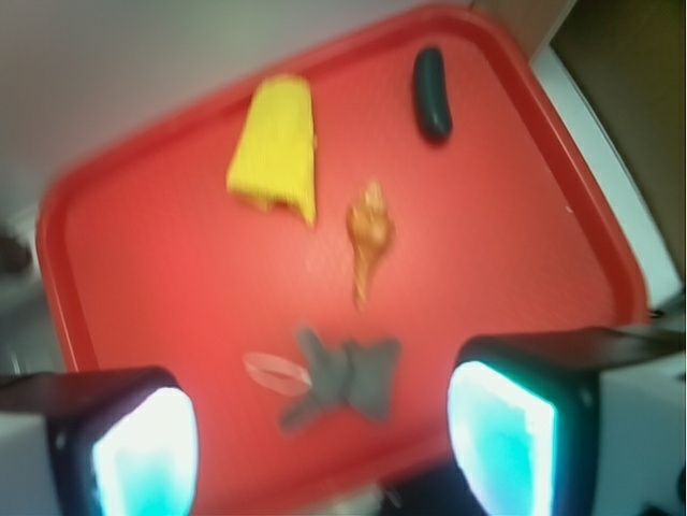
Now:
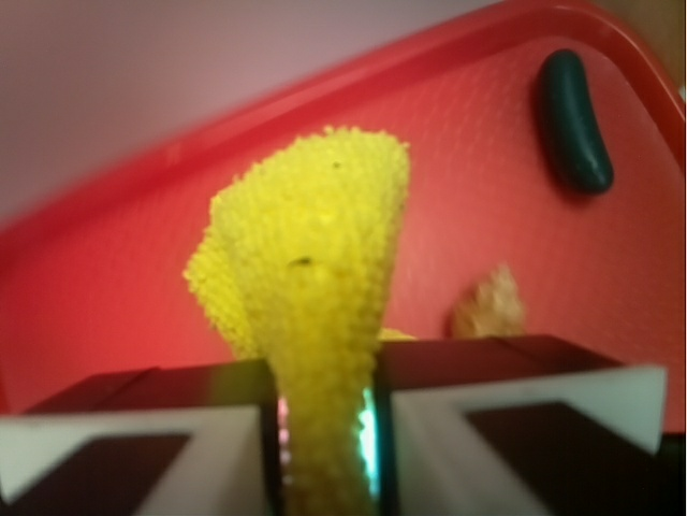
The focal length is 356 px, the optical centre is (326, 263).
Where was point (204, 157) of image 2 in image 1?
[205, 114]
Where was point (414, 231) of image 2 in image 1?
[330, 161]
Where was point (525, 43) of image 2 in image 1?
[415, 42]
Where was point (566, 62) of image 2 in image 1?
[428, 55]
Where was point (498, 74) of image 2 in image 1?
[394, 63]
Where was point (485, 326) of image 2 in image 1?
[359, 213]
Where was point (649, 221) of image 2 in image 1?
[485, 158]
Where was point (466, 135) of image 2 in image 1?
[368, 103]
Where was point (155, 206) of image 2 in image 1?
[174, 145]
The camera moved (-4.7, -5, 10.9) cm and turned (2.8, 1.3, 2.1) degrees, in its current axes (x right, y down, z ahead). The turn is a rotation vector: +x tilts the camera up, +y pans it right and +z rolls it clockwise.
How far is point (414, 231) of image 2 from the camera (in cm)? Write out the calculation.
Match in image 1: (330, 161)
Lens distortion: small
Without the rotation = (330, 161) rotated by (-2.8, -1.3, -2.1) degrees = (319, 180)
Shift in x = 319 - 414 = -95 px
Pixels from centre = 319 - 326 = -7 px
Depth = (focal length * move right - pixels from centre * move ahead) / shift = (356 * (-4.7) - (-7) * 10.9) / (-95) = (-1673.2 - (-76.3)) / (-95) = -1596.9 / (-95) = 16.8 cm
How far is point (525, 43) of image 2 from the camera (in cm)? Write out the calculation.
Match in image 1: (415, 42)
Lens distortion: too large to triangulate
Estimated depth: about 17.7 cm
